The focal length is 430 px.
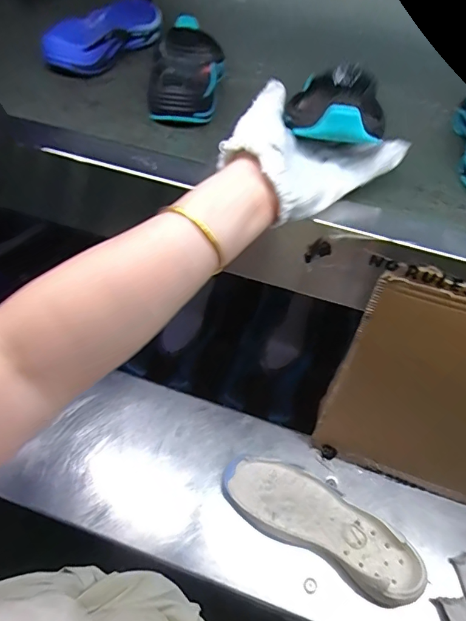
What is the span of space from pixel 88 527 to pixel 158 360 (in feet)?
1.004

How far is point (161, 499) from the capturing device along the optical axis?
0.623m

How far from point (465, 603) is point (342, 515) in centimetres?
17.6

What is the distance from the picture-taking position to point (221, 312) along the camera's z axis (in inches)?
33.28

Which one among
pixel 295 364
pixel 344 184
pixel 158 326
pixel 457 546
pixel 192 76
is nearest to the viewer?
pixel 158 326

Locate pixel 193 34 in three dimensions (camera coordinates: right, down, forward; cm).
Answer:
(-5.3, -36.6, 56.4)

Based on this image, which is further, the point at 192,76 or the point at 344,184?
the point at 192,76

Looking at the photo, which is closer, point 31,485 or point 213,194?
point 213,194

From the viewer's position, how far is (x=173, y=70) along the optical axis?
0.474m

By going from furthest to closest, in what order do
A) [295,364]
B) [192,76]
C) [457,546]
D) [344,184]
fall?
[295,364] → [457,546] → [192,76] → [344,184]

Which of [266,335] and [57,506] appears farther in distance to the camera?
[266,335]

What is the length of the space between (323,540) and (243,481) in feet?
0.437

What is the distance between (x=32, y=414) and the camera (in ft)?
0.811

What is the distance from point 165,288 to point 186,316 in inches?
20.66

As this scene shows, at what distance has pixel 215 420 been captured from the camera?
69.6 centimetres

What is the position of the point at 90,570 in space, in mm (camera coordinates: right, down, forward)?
(-140, 254, 416)

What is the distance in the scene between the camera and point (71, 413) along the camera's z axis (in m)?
0.688

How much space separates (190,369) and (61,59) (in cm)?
52.3

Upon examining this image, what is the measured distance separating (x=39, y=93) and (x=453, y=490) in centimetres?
79.7

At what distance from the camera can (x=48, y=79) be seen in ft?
1.718

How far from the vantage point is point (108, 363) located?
0.295 meters

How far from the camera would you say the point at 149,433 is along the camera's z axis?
67.7 cm

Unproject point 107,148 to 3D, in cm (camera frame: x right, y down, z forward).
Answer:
(-12.3, -15.9, 41.9)
